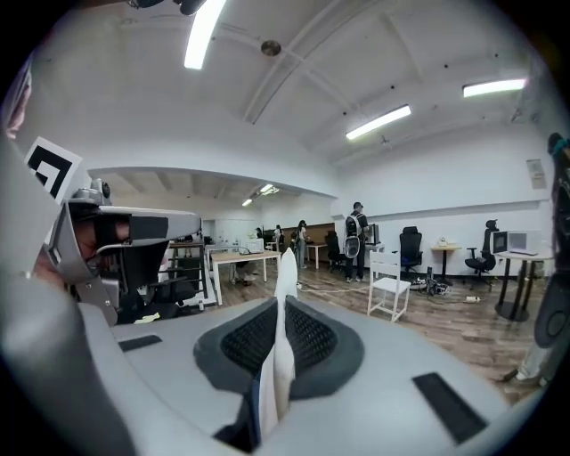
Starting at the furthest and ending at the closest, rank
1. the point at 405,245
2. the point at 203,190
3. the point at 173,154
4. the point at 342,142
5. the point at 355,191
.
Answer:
the point at 203,190 → the point at 355,191 → the point at 342,142 → the point at 405,245 → the point at 173,154

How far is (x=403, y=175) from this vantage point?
2.254 metres

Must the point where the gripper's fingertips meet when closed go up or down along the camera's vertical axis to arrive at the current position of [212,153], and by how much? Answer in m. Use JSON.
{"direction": "up", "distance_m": 1.230}

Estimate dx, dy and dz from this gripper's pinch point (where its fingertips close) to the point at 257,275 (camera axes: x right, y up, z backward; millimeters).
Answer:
(-667, -1107, -3083)

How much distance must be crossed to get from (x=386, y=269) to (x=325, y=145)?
2937 millimetres

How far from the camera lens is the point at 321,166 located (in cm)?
314.8

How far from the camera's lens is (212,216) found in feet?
16.545

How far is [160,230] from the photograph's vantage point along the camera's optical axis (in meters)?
0.106

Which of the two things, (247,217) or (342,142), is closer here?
(342,142)

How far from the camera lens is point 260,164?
2.239 metres

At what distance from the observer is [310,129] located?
8.071ft

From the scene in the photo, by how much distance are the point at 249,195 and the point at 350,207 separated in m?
3.643

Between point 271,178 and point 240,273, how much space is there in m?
2.087

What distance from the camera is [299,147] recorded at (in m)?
2.777

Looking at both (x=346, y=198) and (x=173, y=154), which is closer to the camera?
(x=173, y=154)

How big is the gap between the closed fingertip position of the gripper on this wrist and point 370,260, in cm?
159.3

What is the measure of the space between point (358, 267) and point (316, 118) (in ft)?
10.307

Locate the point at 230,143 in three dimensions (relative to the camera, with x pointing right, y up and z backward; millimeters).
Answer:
(-917, 1428, -1933)

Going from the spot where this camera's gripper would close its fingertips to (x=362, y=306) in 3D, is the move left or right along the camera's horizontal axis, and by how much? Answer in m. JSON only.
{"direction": "right", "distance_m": 1.062}

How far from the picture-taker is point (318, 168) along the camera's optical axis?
3.078 metres

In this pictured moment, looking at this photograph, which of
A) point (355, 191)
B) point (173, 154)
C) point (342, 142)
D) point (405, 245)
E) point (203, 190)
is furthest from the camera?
point (203, 190)

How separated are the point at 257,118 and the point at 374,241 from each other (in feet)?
10.813

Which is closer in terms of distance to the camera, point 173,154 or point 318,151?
point 173,154

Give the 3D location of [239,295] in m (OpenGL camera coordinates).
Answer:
(-0.780, -1.128, -2.079)

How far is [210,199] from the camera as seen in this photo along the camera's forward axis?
5.075m

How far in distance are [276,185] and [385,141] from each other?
2371mm

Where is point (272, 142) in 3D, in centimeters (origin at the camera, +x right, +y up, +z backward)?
(-24.0, 173.4, -239.2)
